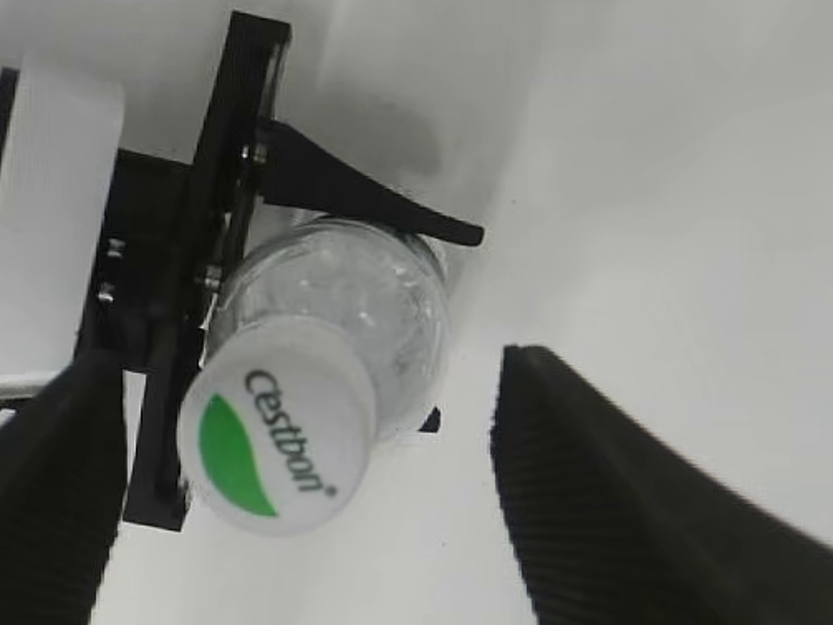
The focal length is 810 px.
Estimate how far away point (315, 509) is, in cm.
12.7
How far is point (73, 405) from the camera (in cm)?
9.8
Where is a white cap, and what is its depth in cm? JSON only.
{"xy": [277, 413], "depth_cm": 12.6}
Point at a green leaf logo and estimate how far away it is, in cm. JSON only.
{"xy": [226, 450], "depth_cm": 12.8}
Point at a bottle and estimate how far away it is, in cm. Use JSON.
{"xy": [303, 358], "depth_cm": 12.6}
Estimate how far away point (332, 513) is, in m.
0.127
